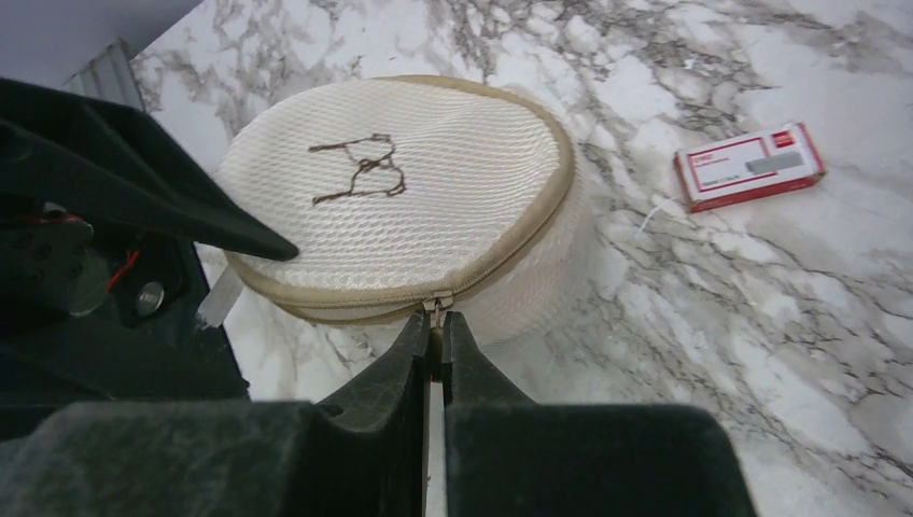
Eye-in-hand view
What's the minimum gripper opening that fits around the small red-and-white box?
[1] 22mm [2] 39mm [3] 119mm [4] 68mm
[2] 39mm
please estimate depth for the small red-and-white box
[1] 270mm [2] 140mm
[1] 270mm
